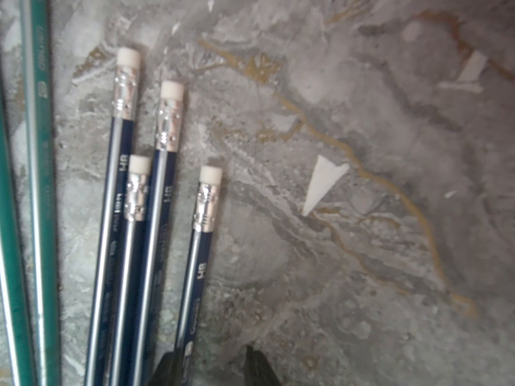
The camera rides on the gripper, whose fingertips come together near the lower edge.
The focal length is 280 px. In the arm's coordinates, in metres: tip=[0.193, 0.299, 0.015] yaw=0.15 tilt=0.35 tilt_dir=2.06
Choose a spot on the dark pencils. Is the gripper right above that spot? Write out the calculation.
Dark pencils: pixel (138, 218)
Going straight down, the gripper lands at: (220, 353)
Offset right in the picture: about -0.027 m
Offset up in the picture: about 0.047 m
Picture right, in the arm's axes = (cos(yaw), sin(yaw)) = (cos(0.15), sin(0.15)) = (0.989, 0.149)
Picture up, in the arm's axes = (-sin(yaw), cos(yaw)) = (-0.149, 0.989)
Move = offset right * picture right + offset up * picture up = -0.027 * (0.989, 0.149) + 0.047 * (-0.149, 0.989) = (-0.034, 0.042) m
Target = tip + move = (0.193, 0.299) + (-0.034, 0.042) = (0.159, 0.341) m
Distance to move = sqrt((-0.034)^2 + 0.042^2) = 0.054 m
Lined up (within 0.02 m)? 0.054 >= 0.02, so no
